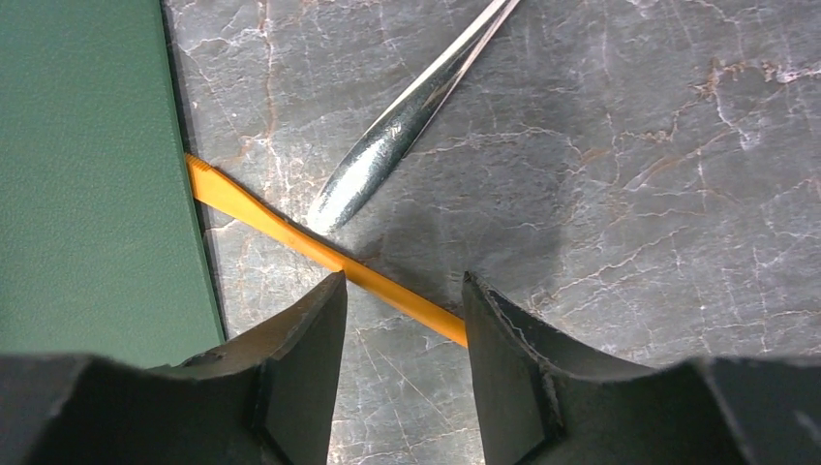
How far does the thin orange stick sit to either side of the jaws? For the fingers to line up with the thin orange stick, the hand should shift 0.068m left.
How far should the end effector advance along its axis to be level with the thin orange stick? Counting only the direction the gripper points, the thin orange stick is ahead of the jaw tips by 0.027m.
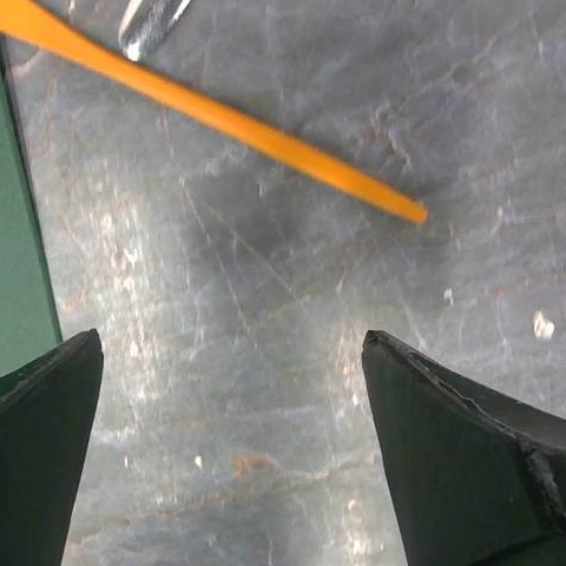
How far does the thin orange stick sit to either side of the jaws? For the fingers to line up with the thin orange stick, the hand should shift 0.062m left.
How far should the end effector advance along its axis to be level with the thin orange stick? Counting only the direction the gripper points, the thin orange stick is ahead of the jaw tips by 0.089m.
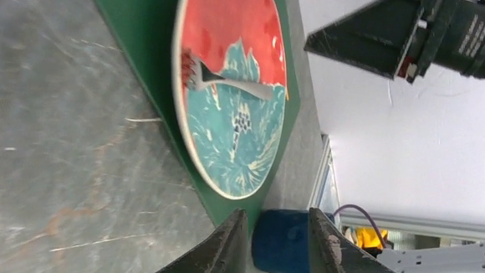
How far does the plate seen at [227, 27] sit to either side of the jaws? For the fingers to line up with the plate, the hand should shift 0.045m left.
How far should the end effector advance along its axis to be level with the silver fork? Counting only the direction the gripper points, the silver fork is ahead of the jaw tips by 0.154m.
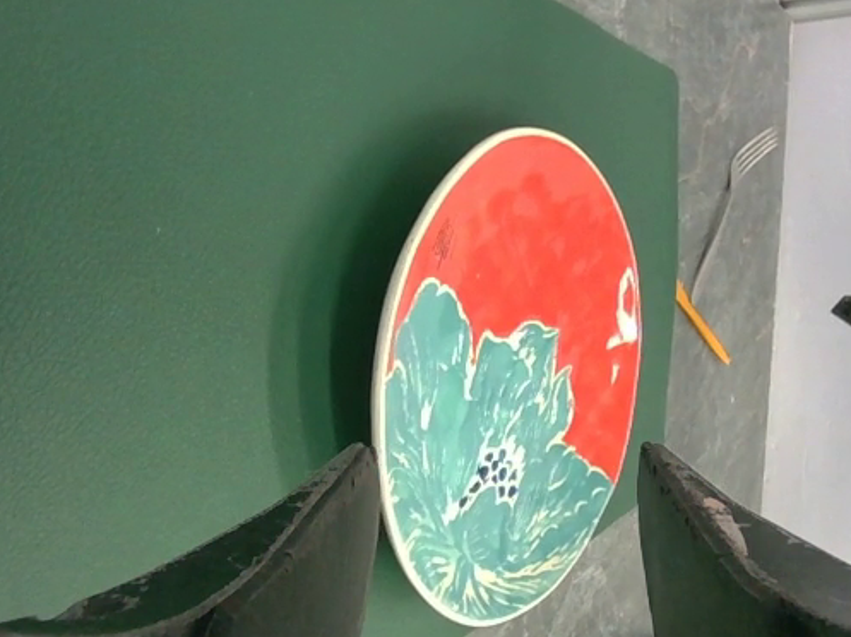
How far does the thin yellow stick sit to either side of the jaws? For the fingers to line up with the thin yellow stick, the hand should shift 0.128m right.
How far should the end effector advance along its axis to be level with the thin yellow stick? Counting only the direction the gripper points, the thin yellow stick is ahead of the jaw tips by 0.309m.
